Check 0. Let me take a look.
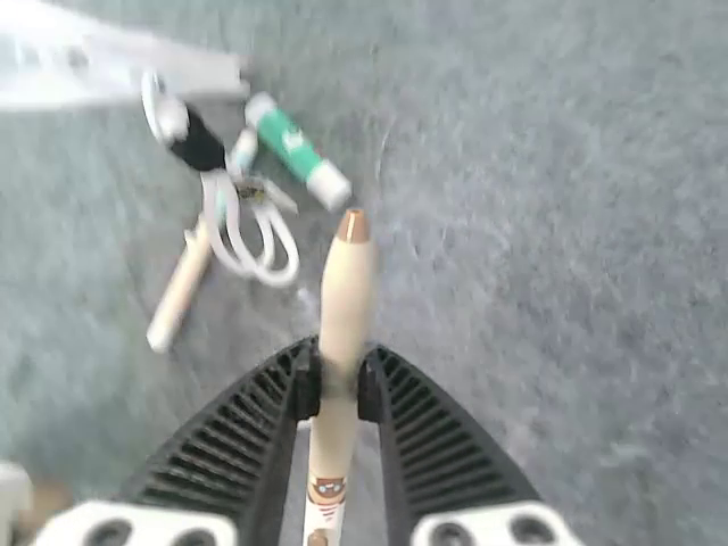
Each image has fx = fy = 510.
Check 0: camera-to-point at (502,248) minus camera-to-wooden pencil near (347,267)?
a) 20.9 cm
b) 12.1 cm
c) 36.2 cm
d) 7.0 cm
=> a) 20.9 cm
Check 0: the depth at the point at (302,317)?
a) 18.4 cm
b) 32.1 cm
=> b) 32.1 cm
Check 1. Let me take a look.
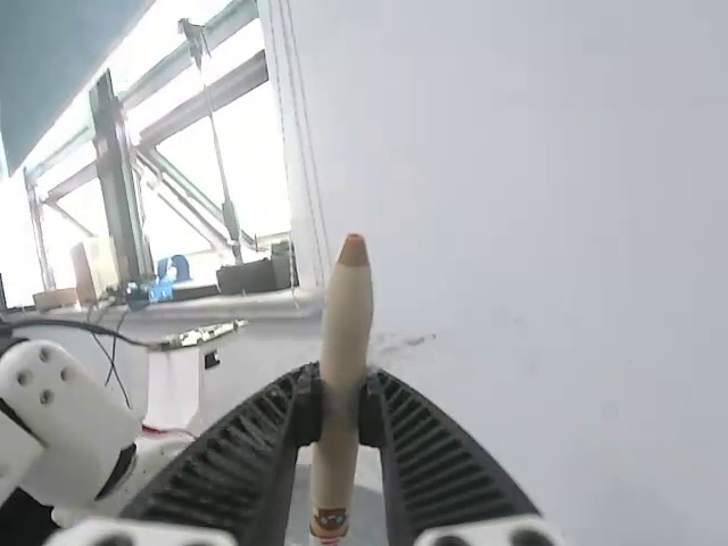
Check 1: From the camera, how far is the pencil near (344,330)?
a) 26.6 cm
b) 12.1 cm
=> b) 12.1 cm
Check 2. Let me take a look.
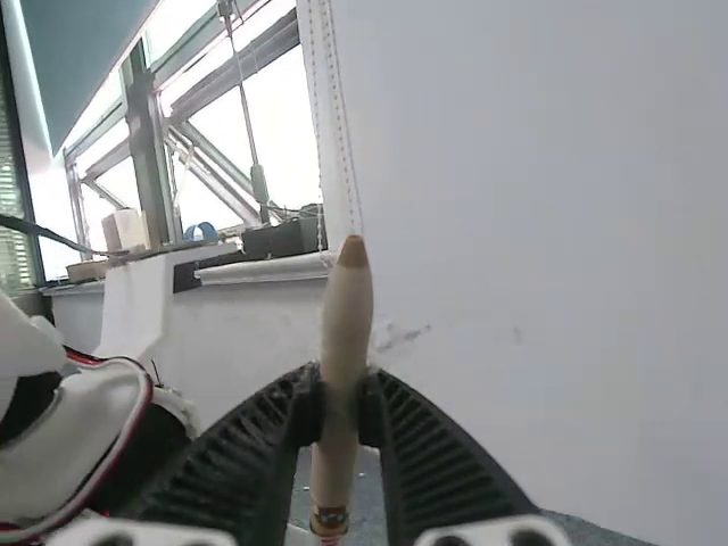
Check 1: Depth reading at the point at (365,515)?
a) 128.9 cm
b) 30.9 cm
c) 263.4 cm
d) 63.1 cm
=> d) 63.1 cm
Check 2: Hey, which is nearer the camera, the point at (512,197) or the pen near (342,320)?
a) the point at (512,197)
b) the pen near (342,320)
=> b) the pen near (342,320)
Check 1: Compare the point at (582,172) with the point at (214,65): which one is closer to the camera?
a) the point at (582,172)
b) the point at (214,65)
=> a) the point at (582,172)
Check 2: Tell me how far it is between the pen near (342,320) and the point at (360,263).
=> 1.4 cm
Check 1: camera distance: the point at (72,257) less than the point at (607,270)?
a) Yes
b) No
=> b) No
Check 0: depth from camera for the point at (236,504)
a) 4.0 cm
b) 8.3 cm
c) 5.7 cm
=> b) 8.3 cm
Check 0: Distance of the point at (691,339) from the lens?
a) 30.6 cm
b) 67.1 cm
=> a) 30.6 cm
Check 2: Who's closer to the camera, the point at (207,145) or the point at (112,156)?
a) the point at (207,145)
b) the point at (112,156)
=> a) the point at (207,145)
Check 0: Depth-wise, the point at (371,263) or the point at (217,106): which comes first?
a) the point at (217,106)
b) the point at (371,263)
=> b) the point at (371,263)
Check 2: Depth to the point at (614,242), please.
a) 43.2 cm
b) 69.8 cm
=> a) 43.2 cm
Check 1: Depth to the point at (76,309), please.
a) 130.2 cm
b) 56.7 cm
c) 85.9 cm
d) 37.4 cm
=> a) 130.2 cm
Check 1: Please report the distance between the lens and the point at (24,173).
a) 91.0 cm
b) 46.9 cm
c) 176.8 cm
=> c) 176.8 cm
